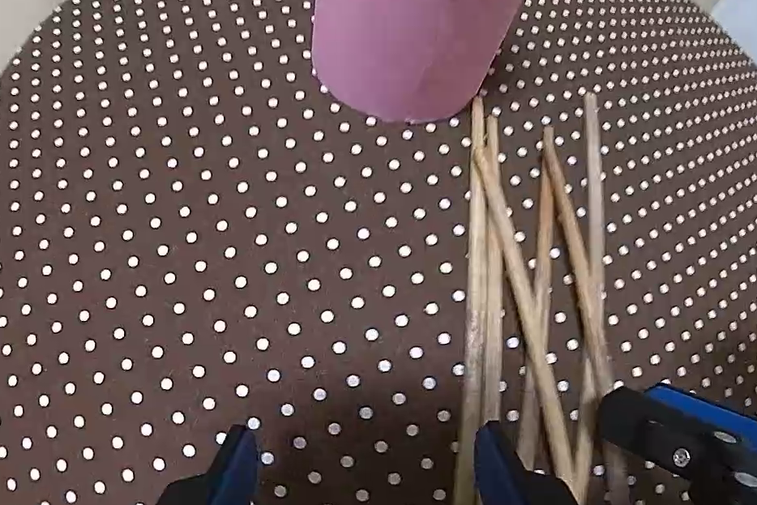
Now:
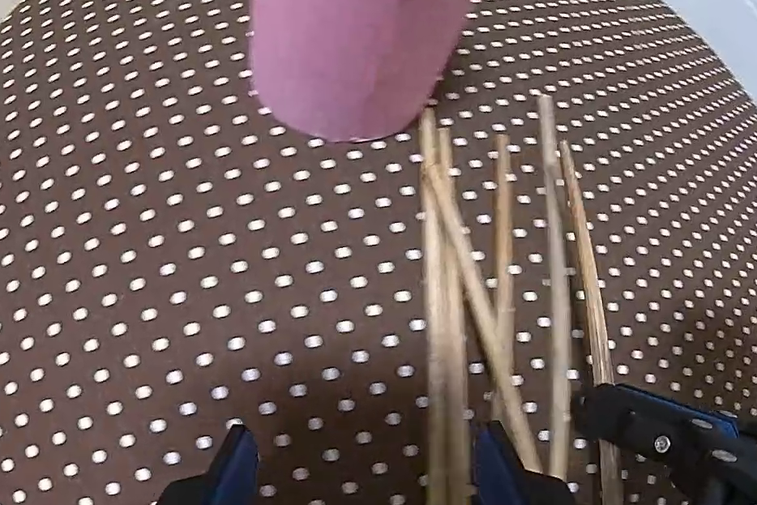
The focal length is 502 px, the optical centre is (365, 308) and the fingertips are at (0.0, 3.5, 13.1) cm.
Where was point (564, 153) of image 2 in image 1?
[608, 150]
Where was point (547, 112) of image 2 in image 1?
[593, 110]
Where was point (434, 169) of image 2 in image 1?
[482, 153]
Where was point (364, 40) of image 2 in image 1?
[420, 24]
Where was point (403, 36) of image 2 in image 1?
[457, 23]
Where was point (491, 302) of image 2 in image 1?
[531, 281]
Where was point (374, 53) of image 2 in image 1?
[429, 38]
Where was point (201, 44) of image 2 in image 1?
[265, 25]
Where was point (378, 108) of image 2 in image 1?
[432, 89]
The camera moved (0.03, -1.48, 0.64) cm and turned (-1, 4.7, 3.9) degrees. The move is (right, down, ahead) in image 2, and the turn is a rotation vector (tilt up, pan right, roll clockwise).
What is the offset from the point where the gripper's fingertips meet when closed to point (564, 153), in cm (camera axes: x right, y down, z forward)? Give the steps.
In image 1: (608, 150)
Lens distortion: too large to triangulate
Depth by eye ~ 21.3 cm
Right of the camera ~ 9.3 cm
Down from the camera ~ -7.2 cm
From the fingertips = (right, down, depth) - fingertips = (9.3, -7.2, 21.3) - (0.0, 3.5, 13.1) = (9.3, -10.7, 8.2) cm
If I closed now, would that point be between the fingertips? no
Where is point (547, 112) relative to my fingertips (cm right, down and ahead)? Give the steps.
In image 1: (593, 110)
Lens distortion: too large to triangulate
Depth by eye ~ 21.8 cm
Right of the camera ~ 8.8 cm
Down from the camera ~ -9.5 cm
From the fingertips = (right, down, depth) - fingertips = (8.8, -9.5, 21.8) - (0.0, 3.5, 13.1) = (8.8, -13.0, 8.7) cm
If I closed now, would that point be between the fingertips? no
